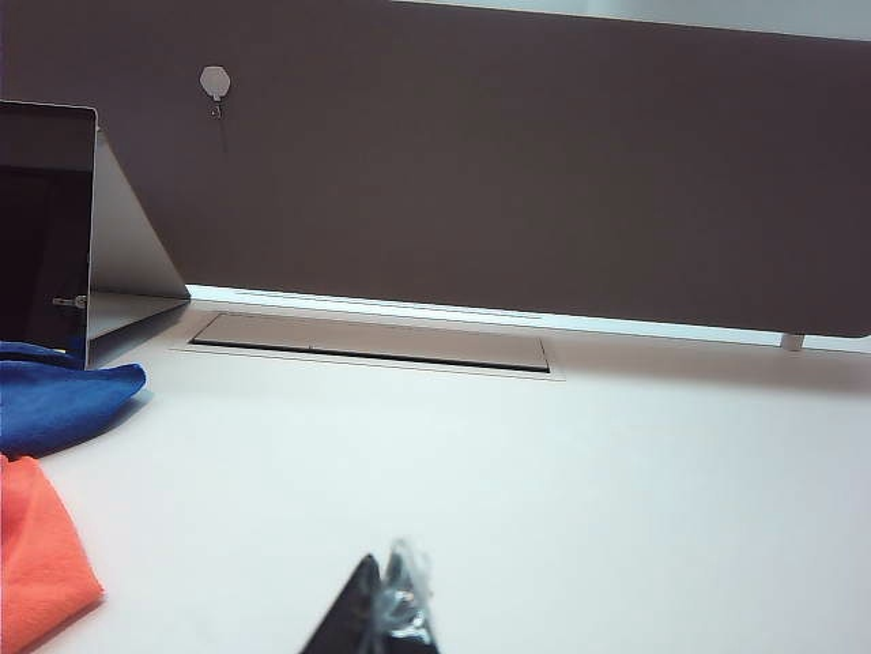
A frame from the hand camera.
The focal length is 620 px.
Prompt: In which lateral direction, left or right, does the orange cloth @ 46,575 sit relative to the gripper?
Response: Left

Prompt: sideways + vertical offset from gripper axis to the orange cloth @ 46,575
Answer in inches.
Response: 7.6 in left / 7.4 in down

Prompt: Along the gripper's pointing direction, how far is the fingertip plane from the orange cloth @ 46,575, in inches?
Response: 5.2 in

